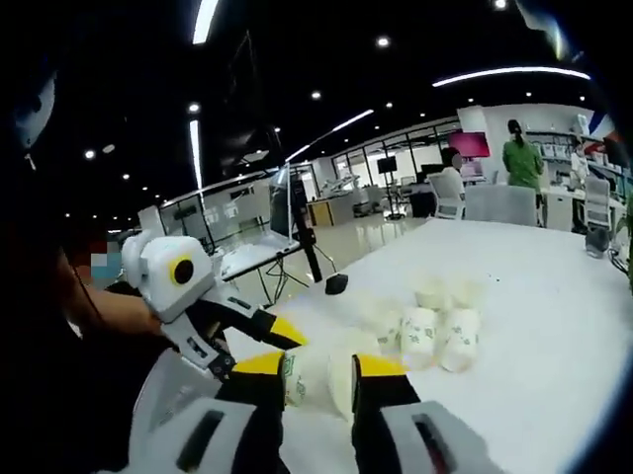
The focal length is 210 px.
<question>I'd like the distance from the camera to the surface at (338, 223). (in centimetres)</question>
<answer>526.1 cm.</answer>
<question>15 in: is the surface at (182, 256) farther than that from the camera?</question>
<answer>No.</answer>
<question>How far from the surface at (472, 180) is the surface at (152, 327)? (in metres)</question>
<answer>3.295 m.</answer>
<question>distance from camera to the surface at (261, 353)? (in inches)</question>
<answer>16.7 in.</answer>
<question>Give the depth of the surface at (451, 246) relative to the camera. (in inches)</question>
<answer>27.1 in.</answer>
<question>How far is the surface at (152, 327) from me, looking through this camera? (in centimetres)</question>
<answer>16.6 cm.</answer>
